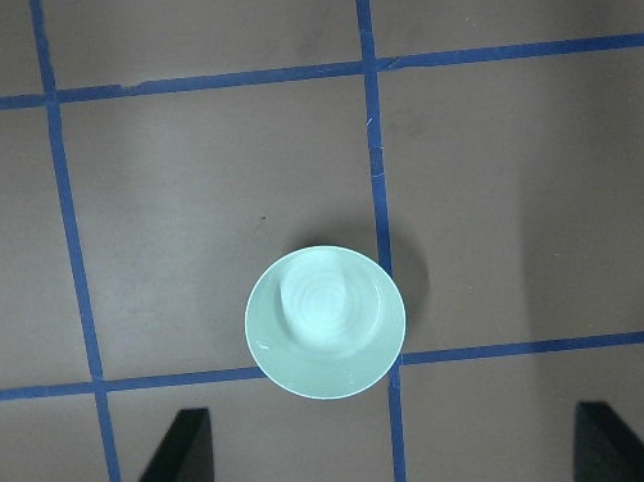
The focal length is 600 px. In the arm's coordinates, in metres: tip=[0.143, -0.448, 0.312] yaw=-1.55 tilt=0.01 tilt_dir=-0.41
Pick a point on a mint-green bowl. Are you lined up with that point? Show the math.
Mint-green bowl: at (325, 321)
Going straight down, the gripper lands at: (360, 236)
Offset right in the picture ≈ -0.029 m
Offset up in the picture ≈ -0.068 m
Picture right, in the arm's axes = (cos(yaw), sin(yaw)) = (cos(-1.55), sin(-1.55)) = (0.021, -1.000)
Picture up, in the arm's axes = (-sin(yaw), cos(yaw)) = (1.000, 0.021)
Move = offset right × picture right + offset up × picture up = -0.029 × (0.021, -1.000) + (-0.068) × (1.000, 0.021) = (-0.069, 0.028) m
Target = tip + move = (0.143, -0.448) + (-0.069, 0.028) = (0.074, -0.420) m
Distance to move = √((-0.069)² + 0.028²) = 0.074 m
Lined up (within 0.02 m)? 0.074 ≥ 0.02, so no
